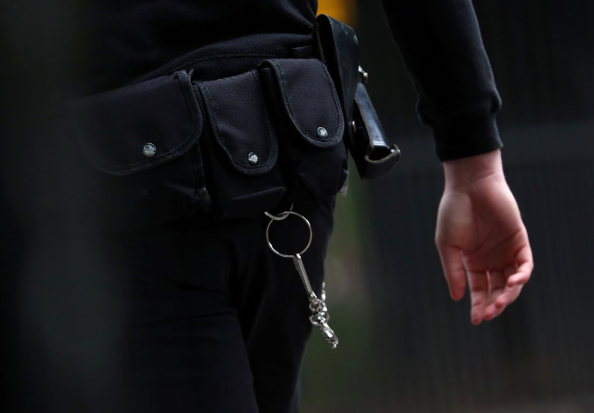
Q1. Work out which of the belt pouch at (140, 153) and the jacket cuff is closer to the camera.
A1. Of the belt pouch at (140, 153) and the jacket cuff, nearest the camera position is the belt pouch.

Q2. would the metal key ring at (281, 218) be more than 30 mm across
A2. yes

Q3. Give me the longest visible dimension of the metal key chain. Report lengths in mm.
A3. The maximum extent of the metal key chain is roughly 155 mm.

